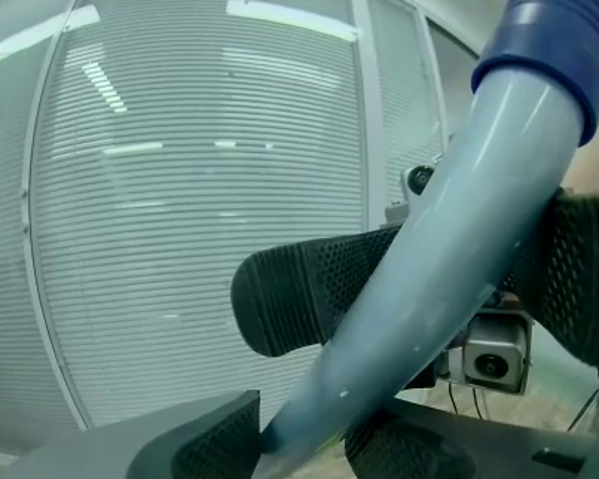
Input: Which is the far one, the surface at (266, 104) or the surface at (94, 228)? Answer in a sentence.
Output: Of the surface at (266, 104) and the surface at (94, 228), the one sitting further away is the surface at (266, 104).
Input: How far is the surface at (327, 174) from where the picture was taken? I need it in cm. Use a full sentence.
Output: The distance from the camera to the surface at (327, 174) comes out to 84.5 centimeters.
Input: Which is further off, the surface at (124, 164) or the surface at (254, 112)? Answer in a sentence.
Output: Of the surface at (124, 164) and the surface at (254, 112), the more distant from the viewpoint is the surface at (254, 112).
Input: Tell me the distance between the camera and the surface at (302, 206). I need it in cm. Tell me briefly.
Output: The surface at (302, 206) sits 81.6 centimeters from the camera.
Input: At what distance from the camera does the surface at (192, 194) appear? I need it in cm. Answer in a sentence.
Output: The surface at (192, 194) lies at roughly 69.4 centimeters from the camera.
